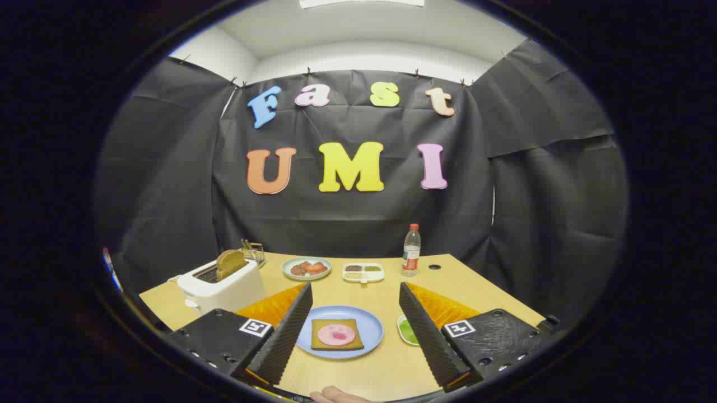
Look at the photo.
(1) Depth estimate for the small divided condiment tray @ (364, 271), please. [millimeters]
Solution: Its depth is about 658 mm.
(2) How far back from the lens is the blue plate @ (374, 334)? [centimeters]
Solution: 29.2 cm or so.
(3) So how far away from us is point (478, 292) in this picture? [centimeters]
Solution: Maybe 43.5 cm.
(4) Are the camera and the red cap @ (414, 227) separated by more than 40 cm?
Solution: Yes
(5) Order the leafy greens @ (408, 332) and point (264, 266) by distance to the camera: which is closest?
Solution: The leafy greens @ (408, 332), it seems.
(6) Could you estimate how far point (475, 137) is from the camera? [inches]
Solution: It's about 35.8 in away.
